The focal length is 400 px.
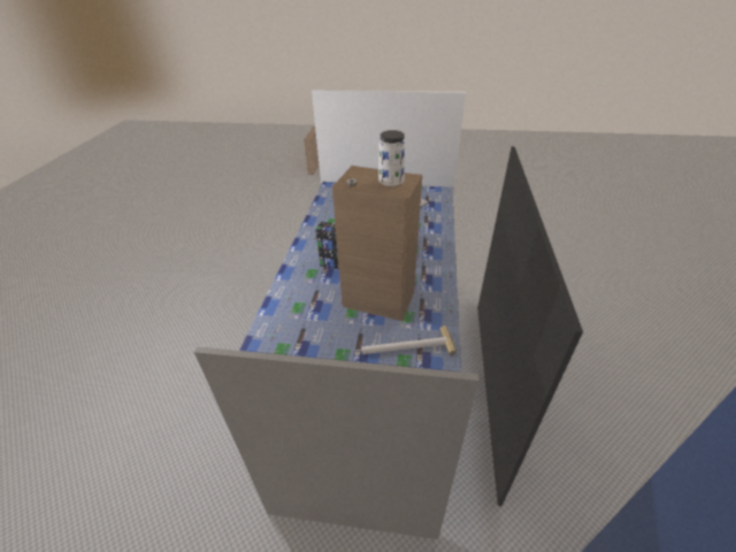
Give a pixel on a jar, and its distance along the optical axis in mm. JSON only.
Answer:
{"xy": [391, 158], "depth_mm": 1135}

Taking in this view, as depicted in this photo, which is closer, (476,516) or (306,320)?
(306,320)

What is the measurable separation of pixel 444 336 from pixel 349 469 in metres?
0.58

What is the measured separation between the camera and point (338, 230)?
1295 millimetres

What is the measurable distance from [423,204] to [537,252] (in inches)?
29.33

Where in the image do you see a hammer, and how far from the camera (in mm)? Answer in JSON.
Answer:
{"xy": [415, 344], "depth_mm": 1338}

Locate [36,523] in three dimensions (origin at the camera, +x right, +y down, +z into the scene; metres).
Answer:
(-1.488, 1.111, 1.802)

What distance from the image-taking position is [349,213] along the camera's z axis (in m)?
1.24

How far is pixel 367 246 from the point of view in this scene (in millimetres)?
1295

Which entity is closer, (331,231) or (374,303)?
(374,303)

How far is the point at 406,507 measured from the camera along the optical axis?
61.33 inches

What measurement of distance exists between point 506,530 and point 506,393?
57.9 cm

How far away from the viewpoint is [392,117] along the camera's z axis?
2.05 meters

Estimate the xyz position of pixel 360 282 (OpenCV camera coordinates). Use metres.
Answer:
(-0.026, 0.022, 1.404)

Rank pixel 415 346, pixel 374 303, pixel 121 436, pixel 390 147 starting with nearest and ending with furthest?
1. pixel 390 147
2. pixel 415 346
3. pixel 374 303
4. pixel 121 436

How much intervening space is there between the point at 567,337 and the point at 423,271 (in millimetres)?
654

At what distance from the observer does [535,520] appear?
177.0 cm

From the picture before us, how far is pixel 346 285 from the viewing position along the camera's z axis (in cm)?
143.8

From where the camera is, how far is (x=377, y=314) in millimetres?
1474
